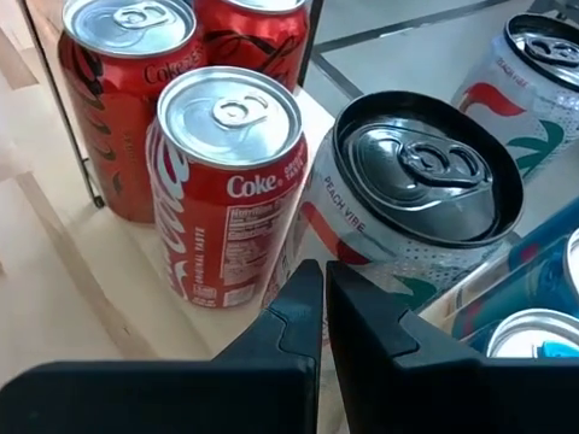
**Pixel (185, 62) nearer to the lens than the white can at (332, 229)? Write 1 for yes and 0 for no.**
0

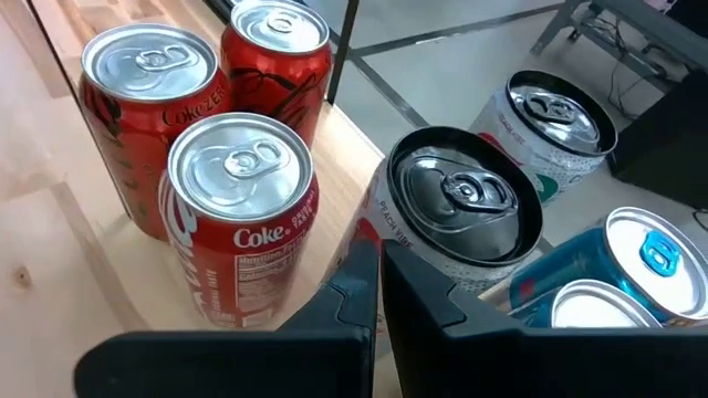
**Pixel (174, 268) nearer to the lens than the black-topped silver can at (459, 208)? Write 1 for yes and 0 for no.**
0

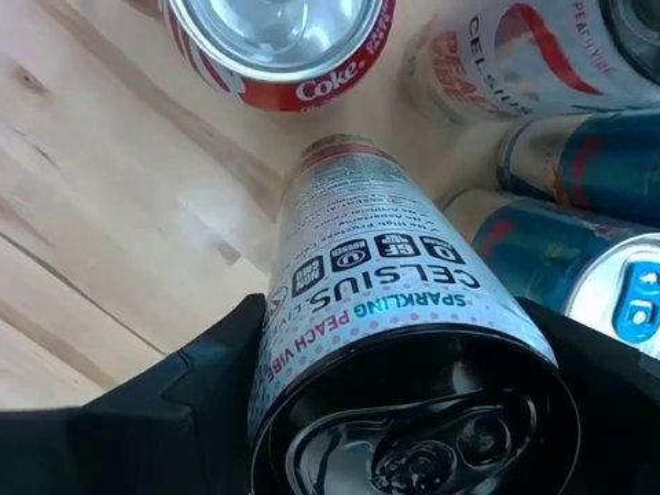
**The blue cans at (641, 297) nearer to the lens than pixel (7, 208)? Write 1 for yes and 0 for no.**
1

